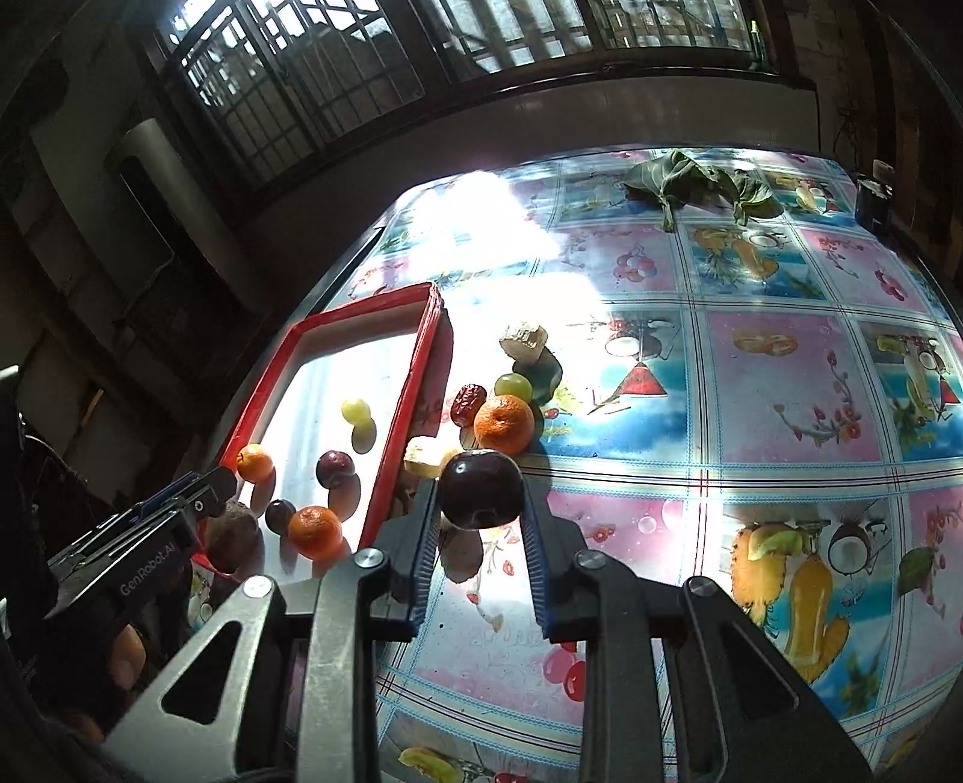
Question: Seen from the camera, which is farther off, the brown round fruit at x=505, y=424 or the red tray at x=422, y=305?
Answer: red tray

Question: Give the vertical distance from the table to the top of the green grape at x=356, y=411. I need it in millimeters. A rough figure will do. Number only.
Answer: 21

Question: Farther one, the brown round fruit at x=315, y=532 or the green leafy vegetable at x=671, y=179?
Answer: green leafy vegetable

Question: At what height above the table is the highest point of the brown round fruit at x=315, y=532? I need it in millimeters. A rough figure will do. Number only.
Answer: 34

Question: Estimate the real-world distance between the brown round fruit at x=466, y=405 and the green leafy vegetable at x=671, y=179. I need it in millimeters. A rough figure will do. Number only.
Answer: 367

